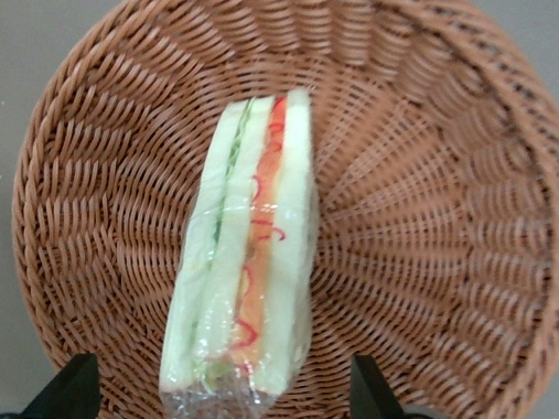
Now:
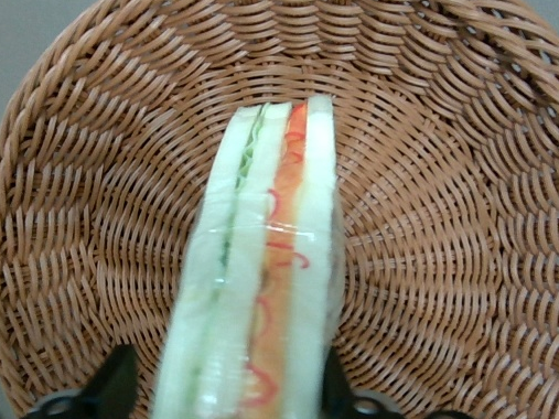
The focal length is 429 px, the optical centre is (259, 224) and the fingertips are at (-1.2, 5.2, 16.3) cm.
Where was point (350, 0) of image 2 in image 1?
[319, 4]
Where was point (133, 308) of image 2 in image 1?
[150, 281]
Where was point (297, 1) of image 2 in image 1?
[273, 8]
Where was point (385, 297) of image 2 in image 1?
[365, 263]
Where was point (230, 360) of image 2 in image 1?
[220, 313]
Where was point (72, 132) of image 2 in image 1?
[88, 132]
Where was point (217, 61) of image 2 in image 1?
[209, 61]
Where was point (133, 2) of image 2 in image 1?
[132, 19]
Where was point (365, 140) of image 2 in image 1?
[342, 125]
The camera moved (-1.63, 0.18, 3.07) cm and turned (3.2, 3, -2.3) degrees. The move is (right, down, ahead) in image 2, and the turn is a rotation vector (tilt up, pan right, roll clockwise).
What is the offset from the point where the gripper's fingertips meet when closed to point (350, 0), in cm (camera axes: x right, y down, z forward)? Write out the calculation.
Same point in image 1: (319, 4)
Lens distortion: small
Corrected for the turn = (319, 4) rotated by (-3.2, -3, 2.3) degrees = (303, 37)
Shift in x = 303 - 350 = -47 px
Pixels from centre = 303 - 259 = 44 px
Depth = (focal length * move right - pixels from centre * move ahead) / shift = (429 * (-1.63) - 44 * 3.07) / (-47) = (-699.27 - 135.08) / (-47) = -834.35 / (-47) = 17.8 cm
Right of the camera = (x - centre x) * depth / focal length = (350 - 259) * 17.8 / 429 = 3.8 cm
Down from the camera = (y - centre y) * depth / focal length = (0 - 224) * 17.8 / 429 = -9.3 cm
Offset = (right, down, depth) - fingertips = (3.8, -9.3, 17.8) - (-1.2, 5.2, 16.3) = (5.0, -14.5, 1.5) cm
If I closed now, would that point be between the fingertips? no
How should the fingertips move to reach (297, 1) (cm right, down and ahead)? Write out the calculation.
Same point in image 1: (273, 8)
Lens distortion: small
Corrected for the turn = (273, 8) rotated by (-3.2, -3, 2.3) degrees = (258, 38)
Shift in x = 258 - 297 = -39 px
Pixels from centre = 258 - 259 = -1 px
Depth = (focal length * move right - pixels from centre * move ahead) / shift = (429 * (-1.63) - (-1) * 3.07) / (-39) = (-699.27 - (-3.07)) / (-39) = -696.2 / (-39) = 17.9 cm
Right of the camera = (x - centre x) * depth / focal length = (297 - 259) * 17.9 / 429 = 1.6 cm
Down from the camera = (y - centre y) * depth / focal length = (1 - 224) * 17.9 / 429 = -9.3 cm
Offset = (right, down, depth) - fingertips = (1.6, -9.3, 17.9) - (-1.2, 5.2, 16.3) = (2.8, -14.5, 1.6) cm
If I closed now, would that point be between the fingertips? no
